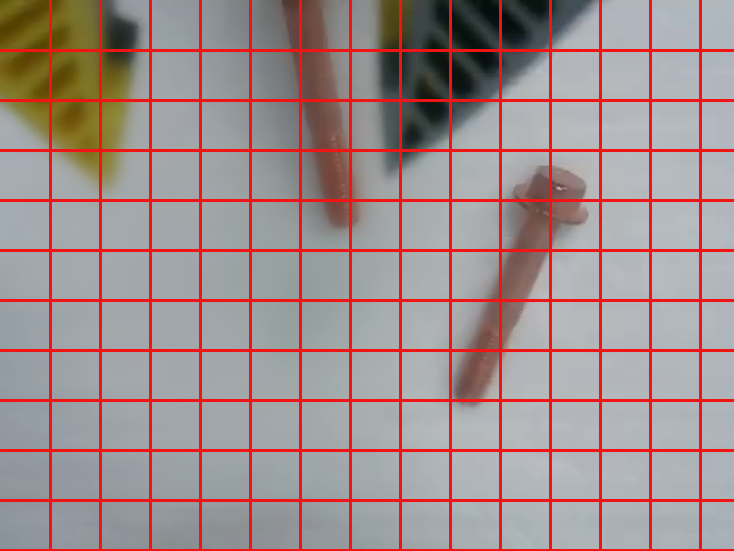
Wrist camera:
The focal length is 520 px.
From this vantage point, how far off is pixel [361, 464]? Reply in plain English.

The camera is 0.239 m from pixel [361, 464].

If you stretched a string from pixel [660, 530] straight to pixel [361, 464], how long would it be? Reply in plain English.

About 0.138 m.

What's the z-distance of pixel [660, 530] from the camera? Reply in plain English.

The camera is 0.235 m from pixel [660, 530].

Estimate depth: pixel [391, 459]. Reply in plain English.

Close to 0.239 m.

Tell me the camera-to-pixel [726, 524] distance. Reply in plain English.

I'd estimate 0.234 m.

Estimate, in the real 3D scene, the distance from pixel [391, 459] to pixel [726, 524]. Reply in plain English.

My estimate is 0.154 m.

